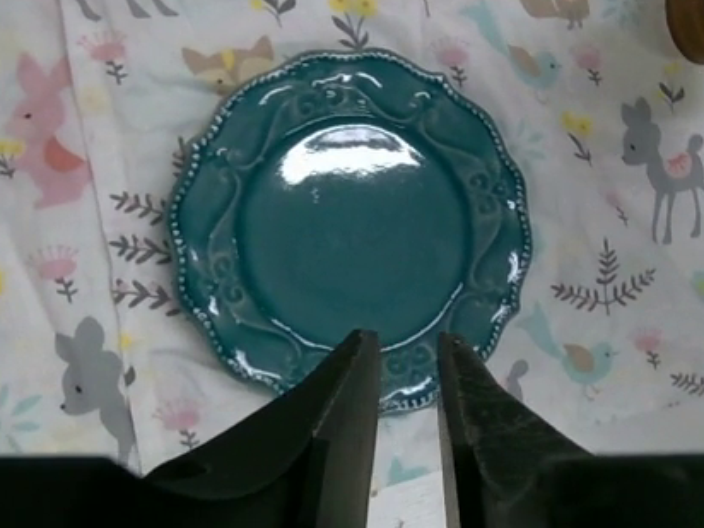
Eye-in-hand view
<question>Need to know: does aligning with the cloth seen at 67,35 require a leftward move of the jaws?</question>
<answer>Yes.</answer>
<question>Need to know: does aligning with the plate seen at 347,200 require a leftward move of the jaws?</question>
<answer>Yes.</answer>
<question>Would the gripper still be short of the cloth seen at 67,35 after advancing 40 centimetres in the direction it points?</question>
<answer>No.</answer>
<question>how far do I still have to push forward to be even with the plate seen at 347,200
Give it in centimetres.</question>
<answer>19.1 centimetres in the pointing direction.</answer>
